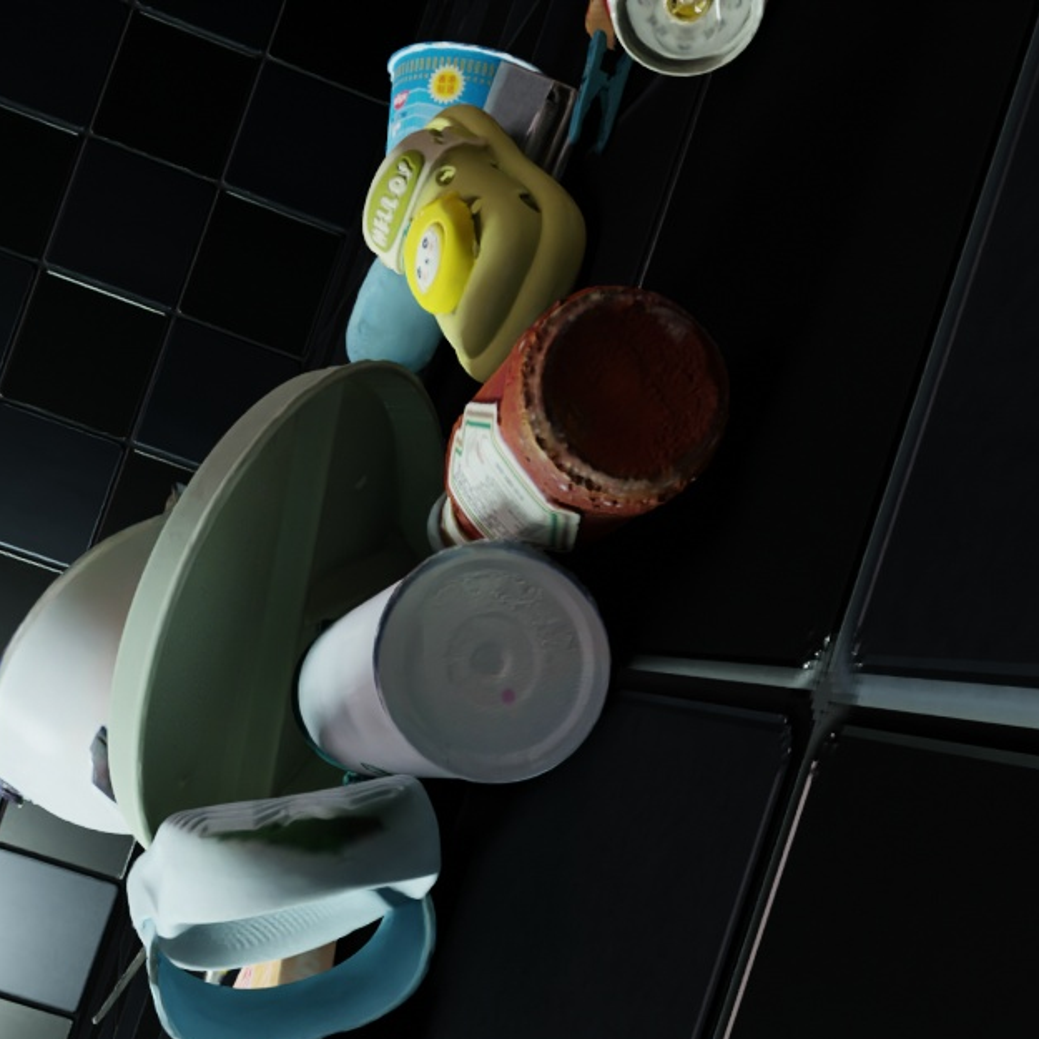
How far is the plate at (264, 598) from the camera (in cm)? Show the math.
Edge pixels: (341, 366), (146, 845)
Physical size across the view ~ 21.4 cm
Apparent size = sqrt((341 - 146)**2 + (845 - 366)**2) = 517 px
Focal length ~ 1530 px
Distance from the camera = focal length * physical size / apparent size = 1530 * 21.4 / 517 = 63.3 cm
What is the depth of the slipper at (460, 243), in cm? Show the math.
Edge pixels: (390, 151), (548, 310)
Physical size across the view ~ 10.3 cm
Apparent size = sqrt((548 - 390)**2 + (310 - 151)**2) = 224 px
Distance from the camera = focal length * physical size / apparent size = 1530 * 10.3 / 224 = 70.4 cm
